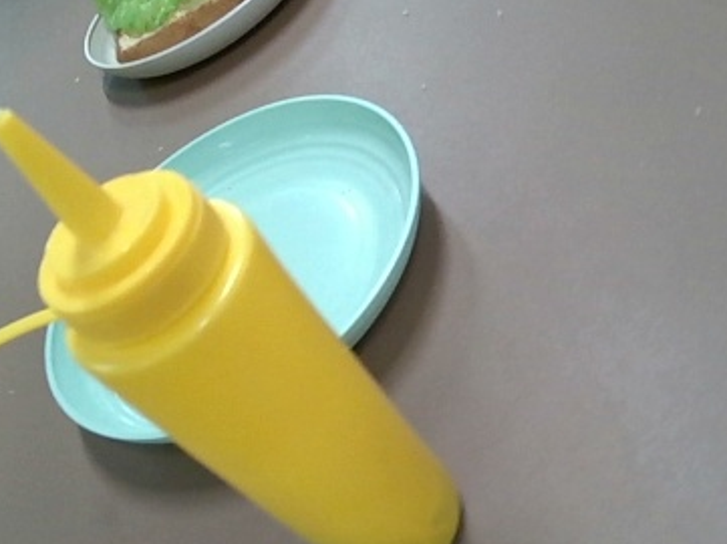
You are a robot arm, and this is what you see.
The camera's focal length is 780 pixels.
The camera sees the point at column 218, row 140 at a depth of 43.1 centimeters.
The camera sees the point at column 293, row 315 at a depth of 17.1 centimeters.
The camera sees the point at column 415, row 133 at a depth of 39.3 centimeters.
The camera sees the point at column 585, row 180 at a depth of 32.0 centimeters.
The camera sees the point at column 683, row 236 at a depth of 27.9 centimeters.
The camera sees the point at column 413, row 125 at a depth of 39.8 centimeters.
